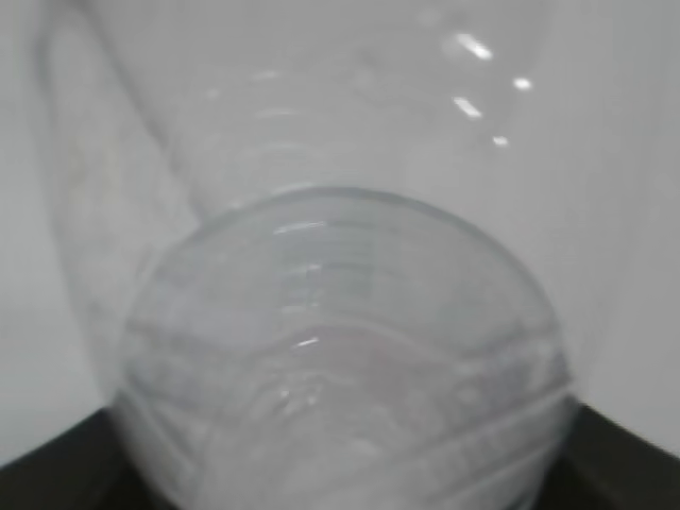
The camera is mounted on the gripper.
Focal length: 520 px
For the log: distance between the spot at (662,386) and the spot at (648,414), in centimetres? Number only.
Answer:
2.0
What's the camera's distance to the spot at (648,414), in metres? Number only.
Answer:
0.323
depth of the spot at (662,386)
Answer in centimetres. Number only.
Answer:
32.1
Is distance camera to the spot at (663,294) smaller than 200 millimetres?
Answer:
no
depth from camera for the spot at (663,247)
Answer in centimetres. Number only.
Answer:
32.6
